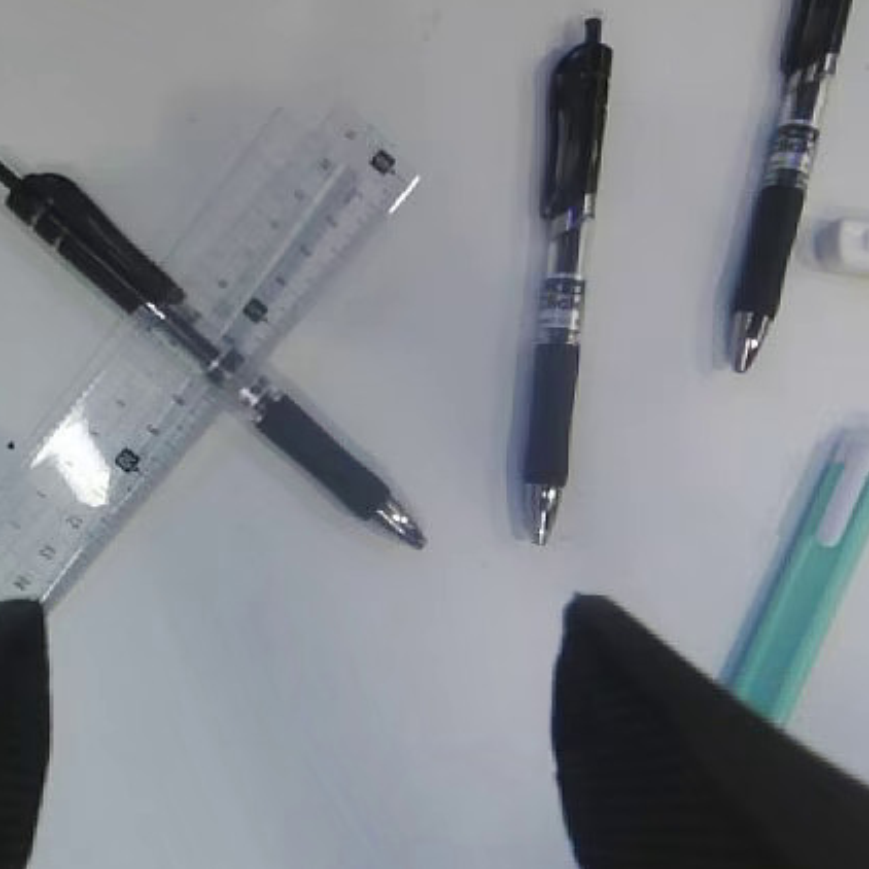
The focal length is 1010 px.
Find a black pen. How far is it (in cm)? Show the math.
Position in the image: (579, 85)
Opposite edges: (531, 537), (586, 23)
Apparent size = sqrt((586 - 531)^2 + (537 - 23)^2) = 517 px
True size ≈ 14.7 cm
Distance from the camera = focal length * true size / apparent size = 1010 * 14.7 / 517 = 28.7 cm
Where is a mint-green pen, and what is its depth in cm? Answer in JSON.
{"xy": [767, 674], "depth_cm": 27.5}
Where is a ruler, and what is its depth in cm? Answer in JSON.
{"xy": [305, 194], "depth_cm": 27.0}
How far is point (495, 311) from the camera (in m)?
0.28
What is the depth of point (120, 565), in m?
0.26
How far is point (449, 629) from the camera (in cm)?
27.0
